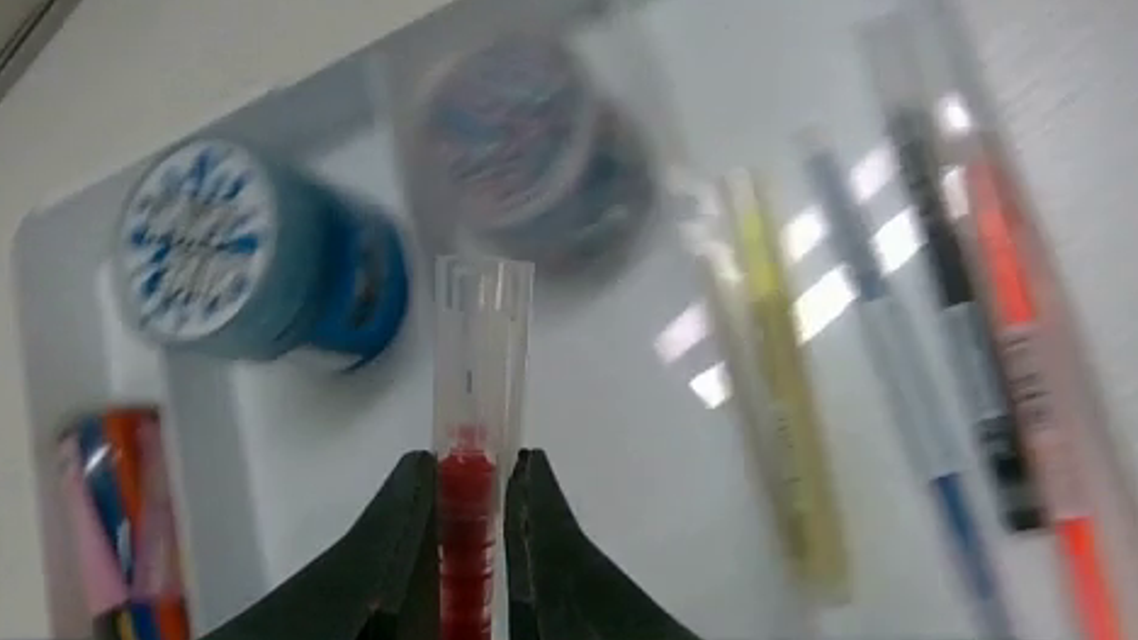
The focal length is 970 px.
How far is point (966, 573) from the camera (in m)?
0.239
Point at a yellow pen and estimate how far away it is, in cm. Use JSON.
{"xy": [806, 500], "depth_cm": 25.9}
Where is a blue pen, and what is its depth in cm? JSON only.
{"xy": [934, 451], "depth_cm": 24.7}
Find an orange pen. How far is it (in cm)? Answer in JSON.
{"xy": [1022, 341], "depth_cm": 23.9}
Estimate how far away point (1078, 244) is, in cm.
24.1
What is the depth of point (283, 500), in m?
0.338
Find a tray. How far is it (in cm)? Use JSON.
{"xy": [713, 23], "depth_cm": 28.9}
